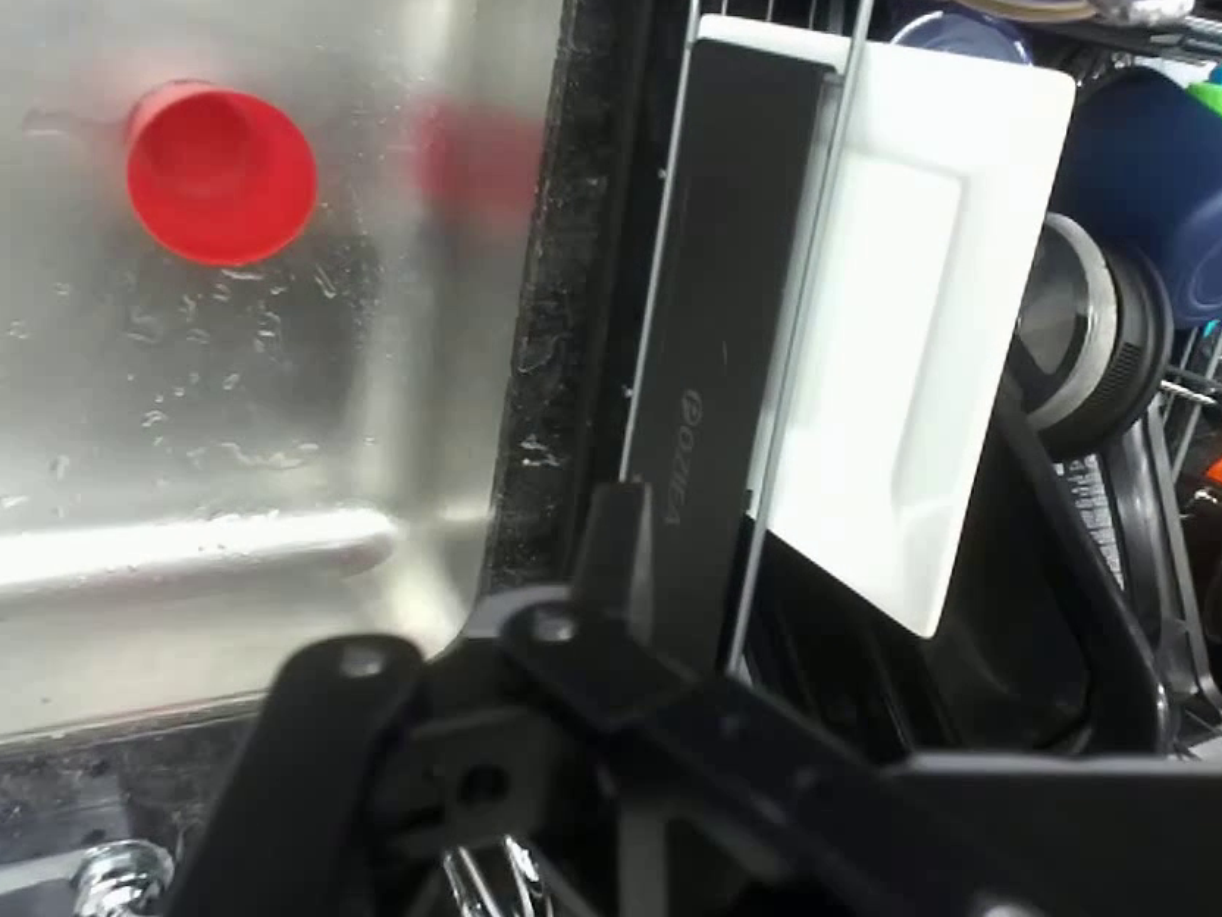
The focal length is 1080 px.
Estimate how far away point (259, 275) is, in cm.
55.6
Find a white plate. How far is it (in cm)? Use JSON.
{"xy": [956, 125], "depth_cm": 32.8}
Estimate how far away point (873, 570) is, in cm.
37.3
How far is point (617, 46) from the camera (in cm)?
46.2
